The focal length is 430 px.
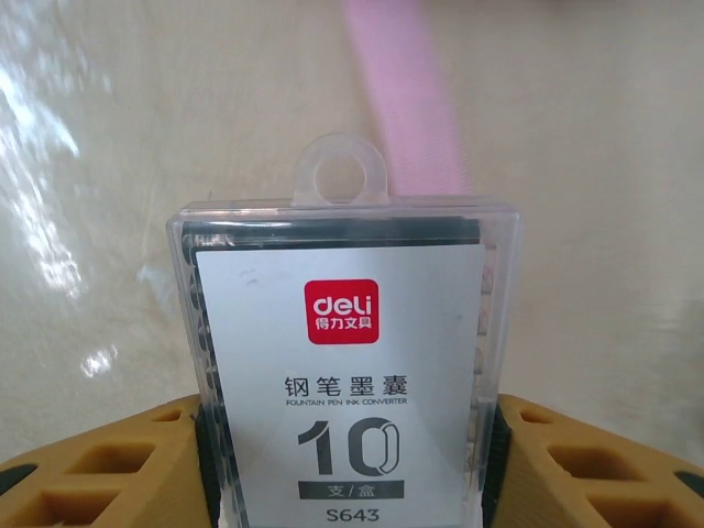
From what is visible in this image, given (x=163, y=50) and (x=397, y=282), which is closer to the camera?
(x=397, y=282)

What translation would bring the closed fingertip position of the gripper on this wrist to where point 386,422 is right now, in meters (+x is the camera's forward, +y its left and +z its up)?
(-0.015, -0.005, 0.006)

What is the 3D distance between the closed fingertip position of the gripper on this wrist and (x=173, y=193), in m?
0.091

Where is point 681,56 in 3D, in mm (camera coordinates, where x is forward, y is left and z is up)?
(162, -124, 78)

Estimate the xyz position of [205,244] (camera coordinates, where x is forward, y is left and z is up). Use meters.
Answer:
(0.068, 0.024, 0.003)

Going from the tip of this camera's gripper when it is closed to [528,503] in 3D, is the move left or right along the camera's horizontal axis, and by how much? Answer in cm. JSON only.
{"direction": "right", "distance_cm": 2.7}

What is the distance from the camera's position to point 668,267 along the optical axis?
17.9 cm

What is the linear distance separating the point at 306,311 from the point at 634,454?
57 millimetres

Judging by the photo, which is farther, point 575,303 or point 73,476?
point 575,303

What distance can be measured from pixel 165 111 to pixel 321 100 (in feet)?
0.158

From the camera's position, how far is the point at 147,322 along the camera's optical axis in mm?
140

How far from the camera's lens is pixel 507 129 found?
153mm

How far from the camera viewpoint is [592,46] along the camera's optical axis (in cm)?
15.4

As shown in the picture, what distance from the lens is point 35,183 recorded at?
0.126 m

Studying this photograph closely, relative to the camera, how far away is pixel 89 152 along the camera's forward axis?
12.8cm

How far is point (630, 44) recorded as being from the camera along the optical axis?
0.157m

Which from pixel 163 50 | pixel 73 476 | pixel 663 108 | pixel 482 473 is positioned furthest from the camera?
pixel 663 108

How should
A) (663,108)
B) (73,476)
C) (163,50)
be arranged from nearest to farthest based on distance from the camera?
(73,476)
(163,50)
(663,108)

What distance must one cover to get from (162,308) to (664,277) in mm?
198

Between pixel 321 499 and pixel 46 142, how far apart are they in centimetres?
12.4

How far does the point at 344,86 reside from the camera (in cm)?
13.9

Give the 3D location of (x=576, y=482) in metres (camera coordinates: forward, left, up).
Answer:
(0.060, -0.032, -0.031)

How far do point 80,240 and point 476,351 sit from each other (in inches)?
4.81

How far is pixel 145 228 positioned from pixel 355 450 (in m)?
0.097

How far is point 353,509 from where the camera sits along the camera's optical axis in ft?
0.280

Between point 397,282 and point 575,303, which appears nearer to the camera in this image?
point 397,282

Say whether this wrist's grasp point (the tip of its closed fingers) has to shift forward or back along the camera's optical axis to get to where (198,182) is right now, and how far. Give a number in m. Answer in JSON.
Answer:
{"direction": "forward", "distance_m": 0.042}
